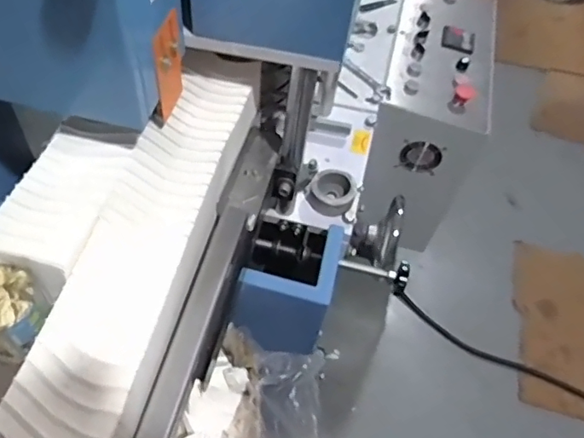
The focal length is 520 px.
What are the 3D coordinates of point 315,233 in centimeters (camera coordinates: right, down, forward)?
(3.5, 2.7, 92.5)

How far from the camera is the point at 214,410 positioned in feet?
2.668

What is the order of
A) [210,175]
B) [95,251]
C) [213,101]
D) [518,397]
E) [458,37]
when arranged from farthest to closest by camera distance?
1. [518,397]
2. [458,37]
3. [213,101]
4. [210,175]
5. [95,251]

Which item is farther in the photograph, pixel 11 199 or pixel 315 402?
pixel 315 402

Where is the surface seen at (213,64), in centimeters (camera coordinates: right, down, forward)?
(-11.8, -22.3, 76.0)

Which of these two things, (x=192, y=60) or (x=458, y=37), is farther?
(x=458, y=37)

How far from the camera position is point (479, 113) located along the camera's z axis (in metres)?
1.166

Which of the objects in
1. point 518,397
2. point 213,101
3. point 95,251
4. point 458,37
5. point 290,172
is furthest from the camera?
point 518,397

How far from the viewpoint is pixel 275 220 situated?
0.929 meters

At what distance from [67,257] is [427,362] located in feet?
4.115

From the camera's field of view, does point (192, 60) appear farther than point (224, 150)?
Yes

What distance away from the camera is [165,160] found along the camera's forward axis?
2.135 ft

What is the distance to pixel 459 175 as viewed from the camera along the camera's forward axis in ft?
4.114

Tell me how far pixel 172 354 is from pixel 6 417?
175mm

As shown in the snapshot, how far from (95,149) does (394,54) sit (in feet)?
2.622

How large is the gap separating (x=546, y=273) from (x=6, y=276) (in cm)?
159.9

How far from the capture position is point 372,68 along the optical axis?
120.4cm

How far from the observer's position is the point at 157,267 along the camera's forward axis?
0.544m

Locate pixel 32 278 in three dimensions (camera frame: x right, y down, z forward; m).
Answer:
(-0.295, 0.067, 0.555)

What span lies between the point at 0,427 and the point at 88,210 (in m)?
0.253

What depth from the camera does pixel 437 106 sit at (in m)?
1.166

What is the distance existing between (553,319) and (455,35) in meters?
0.893

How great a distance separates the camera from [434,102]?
1168mm
